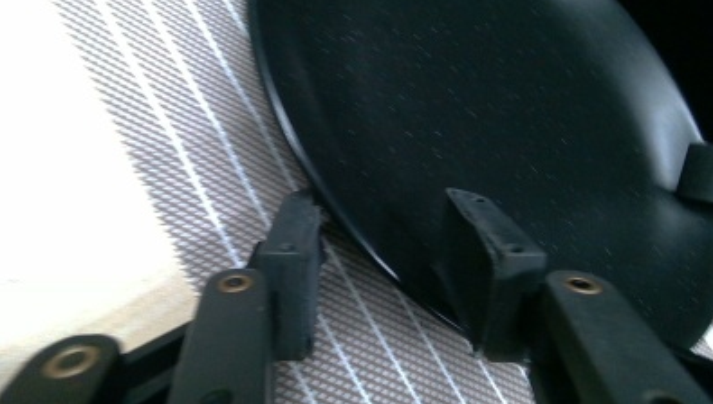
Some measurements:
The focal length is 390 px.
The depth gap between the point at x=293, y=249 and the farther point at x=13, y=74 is 27 mm.
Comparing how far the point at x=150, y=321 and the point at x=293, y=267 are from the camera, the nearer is the point at x=293, y=267.
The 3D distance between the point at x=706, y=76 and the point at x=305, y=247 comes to 235 mm.
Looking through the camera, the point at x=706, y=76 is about 198 mm away.
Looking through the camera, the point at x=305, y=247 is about 73 mm away.
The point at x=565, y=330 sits 59 mm from the camera.
